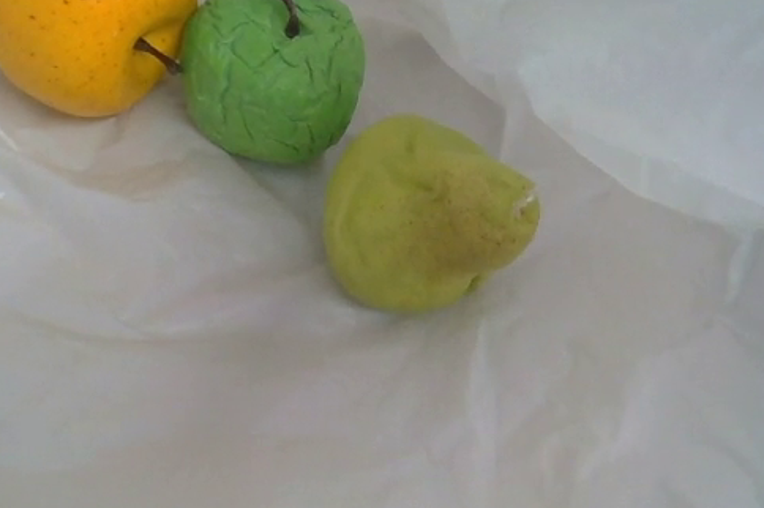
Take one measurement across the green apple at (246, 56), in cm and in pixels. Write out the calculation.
Physical span ≈ 6.6 cm
Endpoints: (183, 35), (359, 94)
Span in pixels = √((359 - 183)² + (94 - 35)²) = 186 px
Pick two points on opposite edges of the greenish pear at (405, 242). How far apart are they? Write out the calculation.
Physical span ≈ 6.8 cm
Endpoints: (364, 304), (474, 142)
Span in pixels = √((474 - 364)² + (304 - 142)²) = 196 px
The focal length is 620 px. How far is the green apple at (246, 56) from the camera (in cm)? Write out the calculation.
Depth = focal length × physical span / span in pixels = 620 × 6.6 / 186 = 22.0 cm
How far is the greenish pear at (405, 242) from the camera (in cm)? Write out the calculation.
Depth = focal length × physical span / span in pixels = 620 × 6.8 / 196 = 21.5 cm
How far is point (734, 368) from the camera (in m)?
0.29
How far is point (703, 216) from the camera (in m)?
0.33
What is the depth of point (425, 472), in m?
0.22
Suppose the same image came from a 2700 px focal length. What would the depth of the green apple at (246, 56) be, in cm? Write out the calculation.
Depth = focal length × physical span / span in pixels = 2700 × 6.6 / 186 = 95.8 cm
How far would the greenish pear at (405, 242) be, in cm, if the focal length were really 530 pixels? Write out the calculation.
Depth = focal length × physical span / span in pixels = 530 × 6.8 / 196 = 18.4 cm
